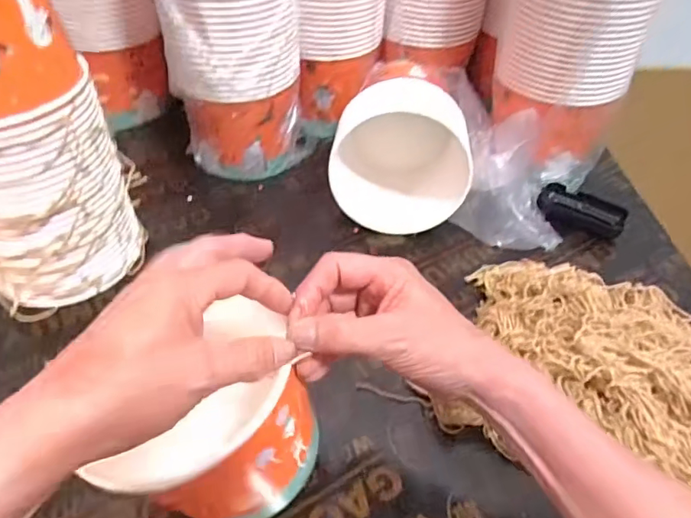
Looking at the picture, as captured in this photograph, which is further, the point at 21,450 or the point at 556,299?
the point at 556,299

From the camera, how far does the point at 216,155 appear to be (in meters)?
0.708

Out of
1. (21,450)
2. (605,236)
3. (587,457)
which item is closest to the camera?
(21,450)

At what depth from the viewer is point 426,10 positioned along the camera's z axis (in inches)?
28.72

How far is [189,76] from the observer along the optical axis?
619 millimetres

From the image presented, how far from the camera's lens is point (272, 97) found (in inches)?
25.38

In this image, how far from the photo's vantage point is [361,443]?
1.521 ft

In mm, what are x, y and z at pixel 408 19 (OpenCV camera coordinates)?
(90, -341, 736)

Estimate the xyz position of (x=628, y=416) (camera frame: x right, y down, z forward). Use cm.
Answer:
(23.0, 12.8, 42.1)

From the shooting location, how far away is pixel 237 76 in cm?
59.7

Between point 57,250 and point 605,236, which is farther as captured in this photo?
point 605,236

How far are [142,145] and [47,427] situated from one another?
0.672 m

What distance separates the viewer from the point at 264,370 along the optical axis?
30.2 centimetres

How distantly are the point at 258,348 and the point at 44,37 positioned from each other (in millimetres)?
333

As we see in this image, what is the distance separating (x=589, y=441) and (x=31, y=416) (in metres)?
0.308

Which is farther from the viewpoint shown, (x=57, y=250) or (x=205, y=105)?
(x=205, y=105)

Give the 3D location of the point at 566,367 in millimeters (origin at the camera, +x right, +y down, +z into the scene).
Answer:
(184, 91, 433)

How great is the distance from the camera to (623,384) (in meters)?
0.426

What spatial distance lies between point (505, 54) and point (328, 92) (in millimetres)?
253

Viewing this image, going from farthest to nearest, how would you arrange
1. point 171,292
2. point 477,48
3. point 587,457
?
point 477,48, point 587,457, point 171,292

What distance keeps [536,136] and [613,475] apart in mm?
457

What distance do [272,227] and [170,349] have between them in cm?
41.8

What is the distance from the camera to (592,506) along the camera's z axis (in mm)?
326
